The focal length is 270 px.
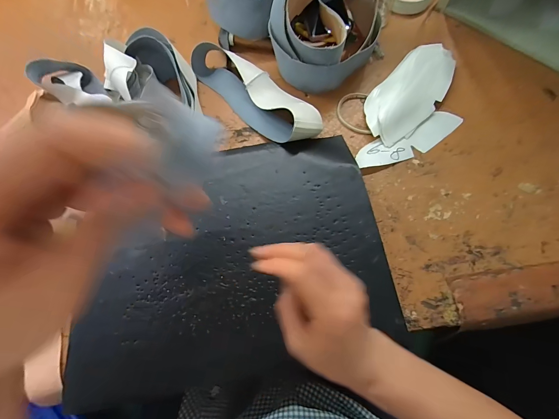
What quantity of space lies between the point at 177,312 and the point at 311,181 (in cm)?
25.4

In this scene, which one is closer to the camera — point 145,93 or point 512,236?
point 512,236

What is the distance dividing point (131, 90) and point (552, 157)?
67.1 cm

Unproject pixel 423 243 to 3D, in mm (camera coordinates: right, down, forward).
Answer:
(206, 48, 388)

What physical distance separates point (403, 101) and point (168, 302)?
0.463 m

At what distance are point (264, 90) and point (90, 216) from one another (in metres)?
0.408

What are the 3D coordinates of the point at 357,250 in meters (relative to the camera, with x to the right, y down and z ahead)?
(0.105, 0.056, 0.368)

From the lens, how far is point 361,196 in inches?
15.48

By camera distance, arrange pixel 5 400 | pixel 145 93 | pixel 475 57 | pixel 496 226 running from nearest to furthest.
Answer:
pixel 5 400 → pixel 496 226 → pixel 145 93 → pixel 475 57

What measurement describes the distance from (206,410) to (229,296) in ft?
0.690

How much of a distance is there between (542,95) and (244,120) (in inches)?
20.14

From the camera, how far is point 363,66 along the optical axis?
500mm

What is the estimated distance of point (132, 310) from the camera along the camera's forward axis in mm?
348

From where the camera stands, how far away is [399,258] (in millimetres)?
381

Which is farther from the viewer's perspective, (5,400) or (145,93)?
(145,93)

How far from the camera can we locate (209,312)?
348 millimetres

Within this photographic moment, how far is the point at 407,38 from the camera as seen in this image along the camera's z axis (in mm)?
520

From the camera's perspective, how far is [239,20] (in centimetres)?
47.8

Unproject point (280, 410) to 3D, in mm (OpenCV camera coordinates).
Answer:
(1, 260, 351)

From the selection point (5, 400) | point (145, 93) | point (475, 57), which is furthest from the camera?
point (475, 57)

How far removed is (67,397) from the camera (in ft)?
1.059

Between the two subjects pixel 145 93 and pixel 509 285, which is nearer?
pixel 509 285

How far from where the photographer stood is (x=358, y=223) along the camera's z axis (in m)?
0.380
